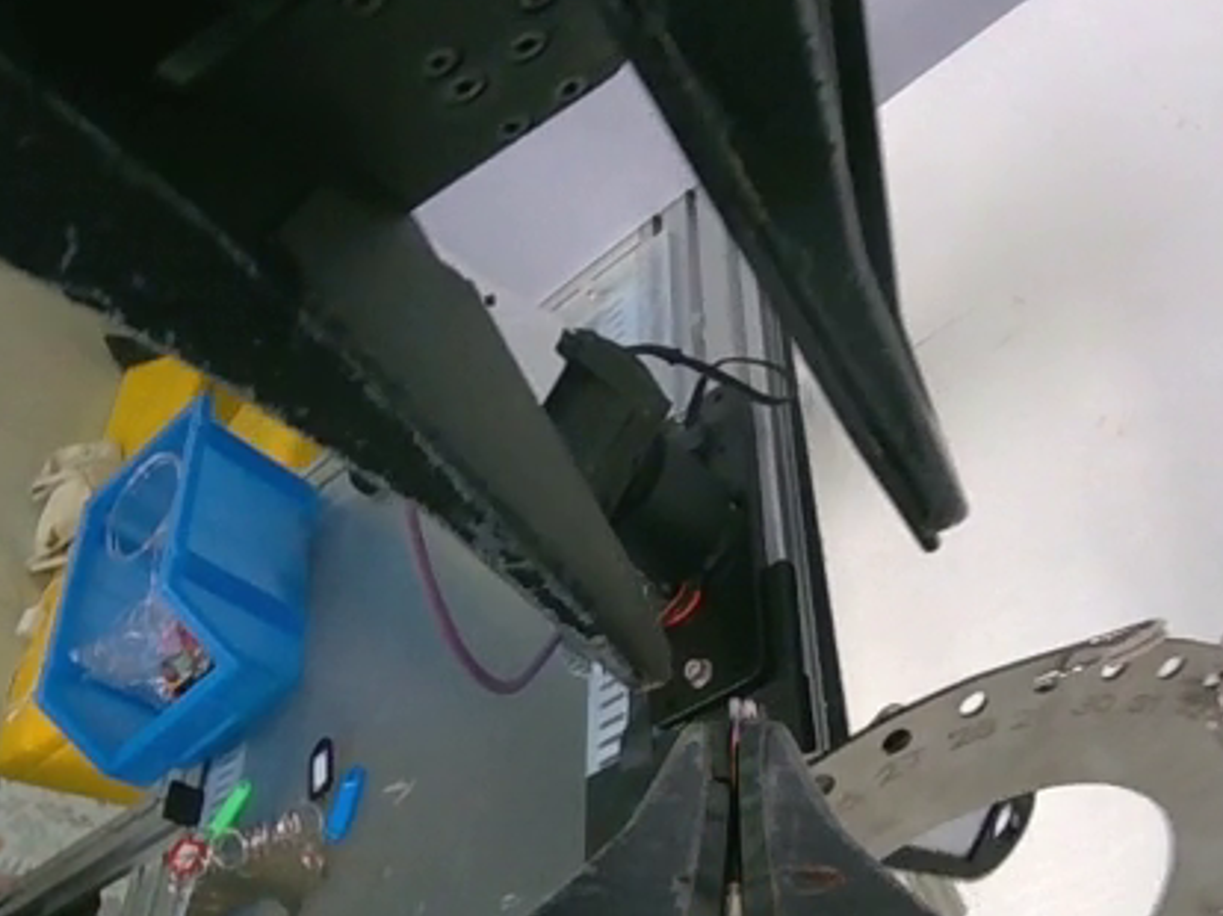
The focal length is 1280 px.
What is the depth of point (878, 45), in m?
0.768
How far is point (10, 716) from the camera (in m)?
2.624
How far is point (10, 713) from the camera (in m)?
2.624
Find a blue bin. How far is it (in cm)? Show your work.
Position in the image: (196, 527)
Endpoints: (59, 726), (304, 481)
Size in the image = √((304 − 59)² + (726 − 481)²) = 346 px
True size ≈ 24.2 cm
Depth = focal length × true size / size in the image = 1280 × 24.2 / 346 = 89.5 cm
